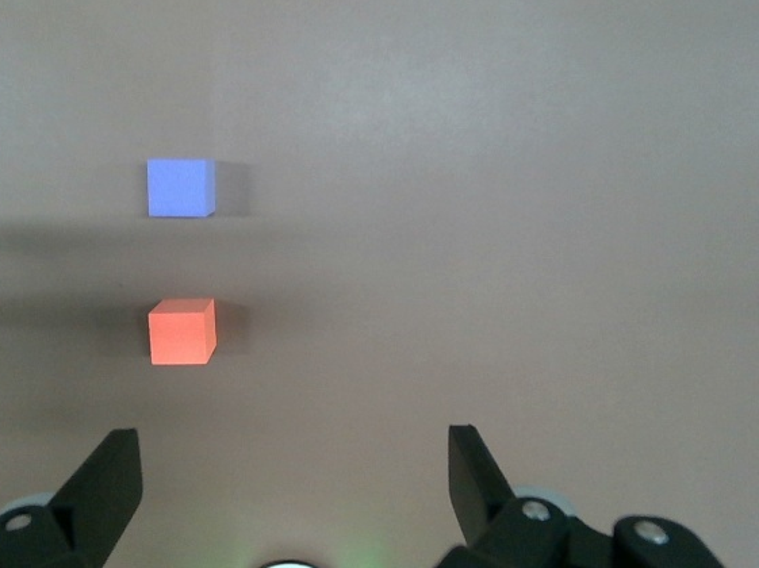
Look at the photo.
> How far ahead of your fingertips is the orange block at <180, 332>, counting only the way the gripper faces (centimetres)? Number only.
41
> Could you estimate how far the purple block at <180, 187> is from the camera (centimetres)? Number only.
56
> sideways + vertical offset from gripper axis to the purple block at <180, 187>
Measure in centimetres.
14 left / 8 up
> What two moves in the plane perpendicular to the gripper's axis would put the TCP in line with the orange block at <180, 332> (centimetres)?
15 left / 8 down
